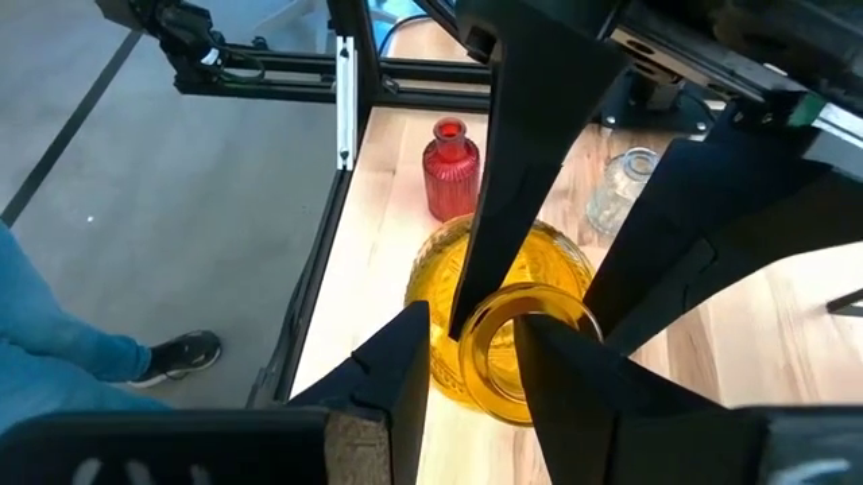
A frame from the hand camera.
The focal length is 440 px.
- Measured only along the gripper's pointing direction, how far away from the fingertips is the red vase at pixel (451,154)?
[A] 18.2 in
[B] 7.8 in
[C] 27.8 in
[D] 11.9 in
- D
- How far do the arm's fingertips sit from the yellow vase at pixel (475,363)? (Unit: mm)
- 12 mm
